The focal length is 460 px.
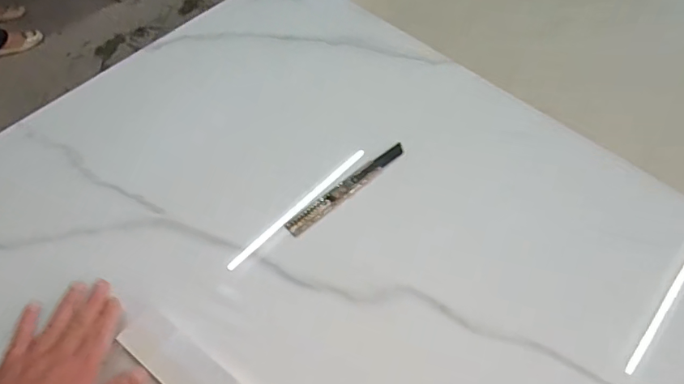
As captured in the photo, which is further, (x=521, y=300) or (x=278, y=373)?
(x=521, y=300)

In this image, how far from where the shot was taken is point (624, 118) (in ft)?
2.471

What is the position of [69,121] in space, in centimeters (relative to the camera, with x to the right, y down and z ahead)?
(-36.4, -9.4, 61.4)

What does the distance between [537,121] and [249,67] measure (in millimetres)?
406

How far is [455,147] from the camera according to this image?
644mm

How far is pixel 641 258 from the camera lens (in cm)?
50.5

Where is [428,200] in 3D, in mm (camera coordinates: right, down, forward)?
(122, 12, 647)

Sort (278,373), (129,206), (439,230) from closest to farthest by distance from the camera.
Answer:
(278,373) → (129,206) → (439,230)

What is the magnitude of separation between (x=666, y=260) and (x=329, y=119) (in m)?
0.437

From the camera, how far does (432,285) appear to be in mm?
626

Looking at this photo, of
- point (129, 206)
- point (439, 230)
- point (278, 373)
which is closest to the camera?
point (278, 373)

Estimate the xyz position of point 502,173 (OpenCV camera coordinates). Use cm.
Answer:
(21.7, -2.5, 62.1)

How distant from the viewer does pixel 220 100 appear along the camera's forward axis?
2.111 ft

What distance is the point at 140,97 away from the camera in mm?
629

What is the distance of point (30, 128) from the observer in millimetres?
609

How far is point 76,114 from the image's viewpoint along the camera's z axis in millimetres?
619

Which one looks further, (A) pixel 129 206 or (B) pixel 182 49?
(B) pixel 182 49

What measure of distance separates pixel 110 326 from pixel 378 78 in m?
0.458

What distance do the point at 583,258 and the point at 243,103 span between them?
0.484 metres

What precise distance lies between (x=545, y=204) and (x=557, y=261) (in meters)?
0.073

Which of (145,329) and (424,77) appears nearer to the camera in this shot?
(145,329)

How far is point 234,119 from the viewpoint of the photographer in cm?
63.9

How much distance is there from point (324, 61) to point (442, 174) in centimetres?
23.6
